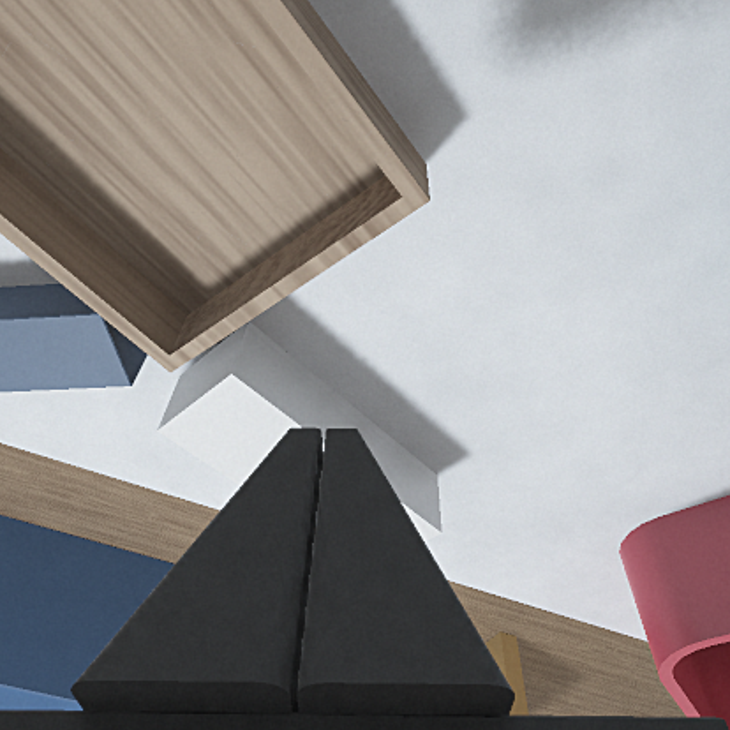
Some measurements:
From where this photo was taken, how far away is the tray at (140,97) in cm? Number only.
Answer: 19.5
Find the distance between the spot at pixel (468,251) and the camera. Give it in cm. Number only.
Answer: 22.9
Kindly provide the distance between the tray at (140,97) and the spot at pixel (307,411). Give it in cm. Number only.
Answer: 12.7
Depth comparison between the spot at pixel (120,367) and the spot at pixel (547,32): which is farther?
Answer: spot at pixel (120,367)
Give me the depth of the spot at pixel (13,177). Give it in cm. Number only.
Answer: 20.6
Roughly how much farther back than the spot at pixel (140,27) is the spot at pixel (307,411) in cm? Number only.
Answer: 7.0
